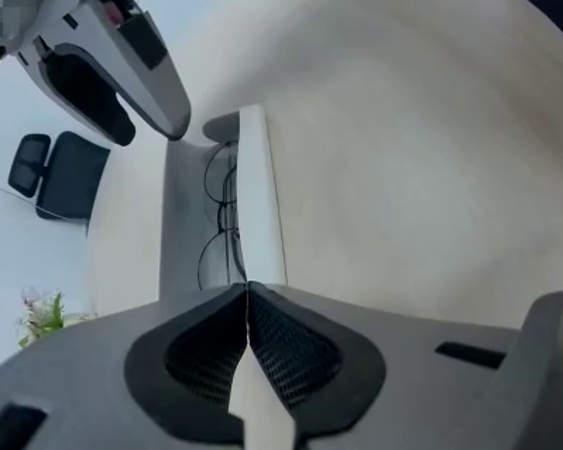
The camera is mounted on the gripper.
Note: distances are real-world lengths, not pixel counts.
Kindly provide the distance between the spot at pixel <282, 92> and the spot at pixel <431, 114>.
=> 123 mm
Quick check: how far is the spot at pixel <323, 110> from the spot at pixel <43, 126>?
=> 1417 mm
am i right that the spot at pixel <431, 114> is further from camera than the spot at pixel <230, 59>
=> no
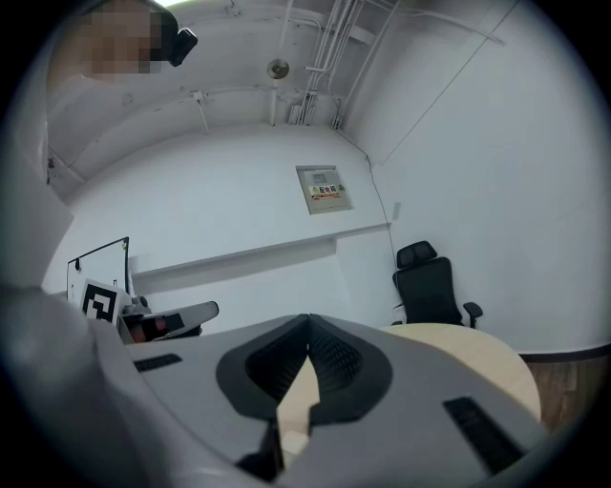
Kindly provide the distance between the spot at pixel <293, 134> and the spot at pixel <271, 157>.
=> 516 mm
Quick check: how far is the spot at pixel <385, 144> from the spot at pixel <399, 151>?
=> 212 mm
